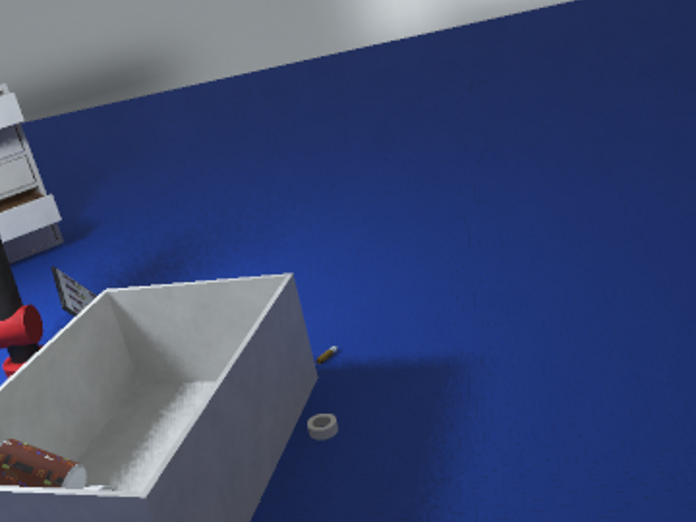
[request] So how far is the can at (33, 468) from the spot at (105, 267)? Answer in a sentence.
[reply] The can at (33, 468) and the spot at (105, 267) sit about 1.37 metres from each other.
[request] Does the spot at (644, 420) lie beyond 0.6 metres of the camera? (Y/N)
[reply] Y.
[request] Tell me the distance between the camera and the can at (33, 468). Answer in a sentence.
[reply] The estimated depth of the can at (33, 468) from the camera is 0.97 metres.
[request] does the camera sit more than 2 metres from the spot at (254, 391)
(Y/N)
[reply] N.
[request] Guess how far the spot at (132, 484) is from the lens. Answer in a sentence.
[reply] Looking through the camera, the spot at (132, 484) is about 1.22 metres away.
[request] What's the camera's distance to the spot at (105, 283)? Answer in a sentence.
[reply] The spot at (105, 283) lies at roughly 2.15 metres from the camera.
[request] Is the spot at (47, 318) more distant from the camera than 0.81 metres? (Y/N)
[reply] Y.
